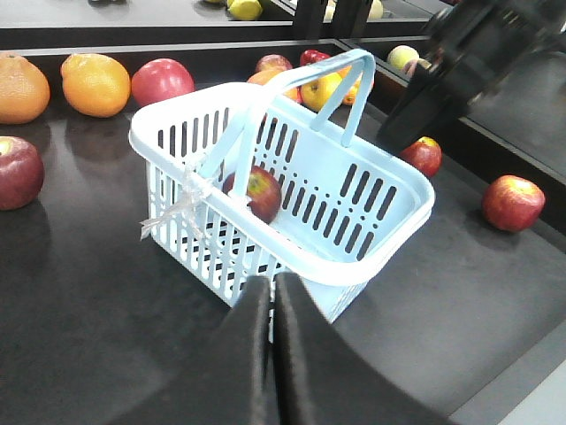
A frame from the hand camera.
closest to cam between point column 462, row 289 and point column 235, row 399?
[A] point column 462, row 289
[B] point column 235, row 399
B
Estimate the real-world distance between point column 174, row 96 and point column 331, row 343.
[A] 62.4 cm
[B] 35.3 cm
A
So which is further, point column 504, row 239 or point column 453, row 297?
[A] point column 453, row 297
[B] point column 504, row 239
B
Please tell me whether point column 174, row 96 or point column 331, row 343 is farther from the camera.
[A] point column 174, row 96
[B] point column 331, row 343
A
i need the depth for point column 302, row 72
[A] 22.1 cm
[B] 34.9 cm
B
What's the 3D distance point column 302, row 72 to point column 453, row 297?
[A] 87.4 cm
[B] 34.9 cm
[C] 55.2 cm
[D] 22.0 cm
B
